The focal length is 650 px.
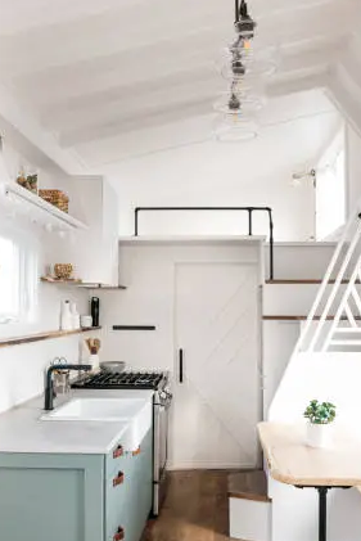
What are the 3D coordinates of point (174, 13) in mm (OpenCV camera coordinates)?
(-31, -1254, 3175)

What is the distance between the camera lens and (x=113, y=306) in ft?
20.0

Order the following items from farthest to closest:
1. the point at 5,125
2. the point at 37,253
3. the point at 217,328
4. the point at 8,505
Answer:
the point at 217,328
the point at 37,253
the point at 5,125
the point at 8,505

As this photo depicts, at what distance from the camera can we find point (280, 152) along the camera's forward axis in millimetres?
6995

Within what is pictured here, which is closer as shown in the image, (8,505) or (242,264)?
(8,505)

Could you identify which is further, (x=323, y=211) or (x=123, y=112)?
(x=323, y=211)

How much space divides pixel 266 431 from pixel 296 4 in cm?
242

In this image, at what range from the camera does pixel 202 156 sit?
6939mm

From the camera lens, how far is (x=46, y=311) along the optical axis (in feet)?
14.4

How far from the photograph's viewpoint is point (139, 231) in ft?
24.4

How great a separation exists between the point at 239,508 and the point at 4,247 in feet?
7.22

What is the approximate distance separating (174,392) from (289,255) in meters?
1.69

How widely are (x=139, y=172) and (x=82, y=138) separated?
262cm

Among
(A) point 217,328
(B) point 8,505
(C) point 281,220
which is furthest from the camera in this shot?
(C) point 281,220

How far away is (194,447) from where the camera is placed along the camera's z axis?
6.04 meters

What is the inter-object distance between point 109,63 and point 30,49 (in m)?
0.52

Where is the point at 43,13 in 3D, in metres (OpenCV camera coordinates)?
(-0.61, -1.13, 2.87)

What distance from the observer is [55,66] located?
339cm

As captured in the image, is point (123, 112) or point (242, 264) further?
point (242, 264)

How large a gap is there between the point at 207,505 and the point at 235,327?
1752mm

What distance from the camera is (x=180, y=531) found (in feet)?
14.1

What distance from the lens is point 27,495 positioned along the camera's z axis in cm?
274

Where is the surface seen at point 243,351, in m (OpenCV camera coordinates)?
(0.58, 0.75, 6.07)
